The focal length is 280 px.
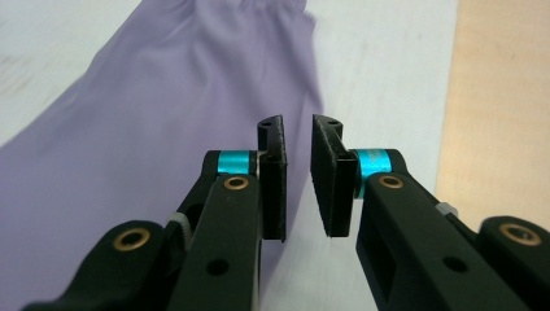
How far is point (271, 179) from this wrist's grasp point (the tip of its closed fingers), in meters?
0.029

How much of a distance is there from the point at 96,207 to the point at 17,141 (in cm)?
9.1

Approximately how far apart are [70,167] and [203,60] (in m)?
0.121

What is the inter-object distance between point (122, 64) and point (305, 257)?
0.211 metres

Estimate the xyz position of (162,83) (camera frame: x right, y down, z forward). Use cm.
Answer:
(-8.5, -5.5, 21.4)

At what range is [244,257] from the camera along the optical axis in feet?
0.172

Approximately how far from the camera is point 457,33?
0.728ft

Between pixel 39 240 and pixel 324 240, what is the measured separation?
0.153 metres

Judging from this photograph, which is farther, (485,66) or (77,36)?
(77,36)

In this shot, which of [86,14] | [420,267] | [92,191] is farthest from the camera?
[86,14]

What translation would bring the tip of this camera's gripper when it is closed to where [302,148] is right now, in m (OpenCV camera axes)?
(0.008, -0.011, 0.059)

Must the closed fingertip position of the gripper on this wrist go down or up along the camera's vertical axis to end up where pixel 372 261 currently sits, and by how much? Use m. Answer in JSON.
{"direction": "down", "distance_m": 0.020}

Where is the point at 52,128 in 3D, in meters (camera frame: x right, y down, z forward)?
(-0.157, -0.019, 0.197)

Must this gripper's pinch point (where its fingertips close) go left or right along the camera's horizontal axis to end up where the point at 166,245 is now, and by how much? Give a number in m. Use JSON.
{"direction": "left", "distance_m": 0.031}

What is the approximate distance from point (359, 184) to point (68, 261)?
0.501 ft

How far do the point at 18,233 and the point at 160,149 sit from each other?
0.087 metres

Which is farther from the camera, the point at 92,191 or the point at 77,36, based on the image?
the point at 77,36

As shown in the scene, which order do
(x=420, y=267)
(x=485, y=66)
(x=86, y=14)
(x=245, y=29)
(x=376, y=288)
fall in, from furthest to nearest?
(x=86, y=14) → (x=245, y=29) → (x=485, y=66) → (x=376, y=288) → (x=420, y=267)

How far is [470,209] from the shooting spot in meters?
0.157

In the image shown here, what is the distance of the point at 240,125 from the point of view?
0.607 feet

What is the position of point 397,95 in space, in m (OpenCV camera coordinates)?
(0.083, -0.040, 0.189)

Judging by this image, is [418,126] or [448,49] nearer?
[418,126]

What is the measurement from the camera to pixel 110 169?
0.174 m

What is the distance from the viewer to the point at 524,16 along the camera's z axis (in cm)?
23.3

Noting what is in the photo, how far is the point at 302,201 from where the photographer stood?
0.500 feet

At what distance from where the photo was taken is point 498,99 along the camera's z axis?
0.187 metres

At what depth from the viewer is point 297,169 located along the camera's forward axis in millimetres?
163
